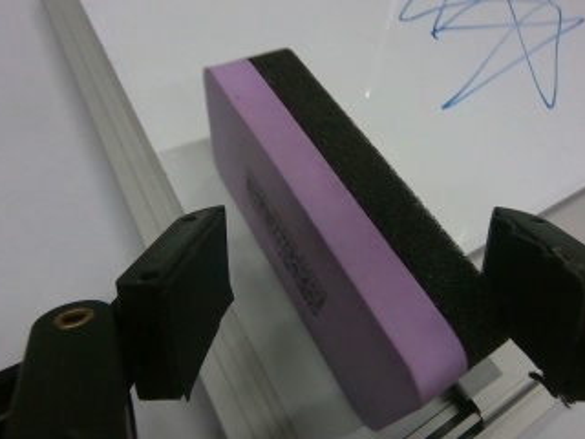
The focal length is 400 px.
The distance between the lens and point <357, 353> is 100mm.
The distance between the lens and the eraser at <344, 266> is 89mm.
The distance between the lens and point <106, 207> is 158mm.
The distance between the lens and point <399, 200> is 98mm.
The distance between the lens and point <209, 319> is 89mm.
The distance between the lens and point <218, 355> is 122mm.
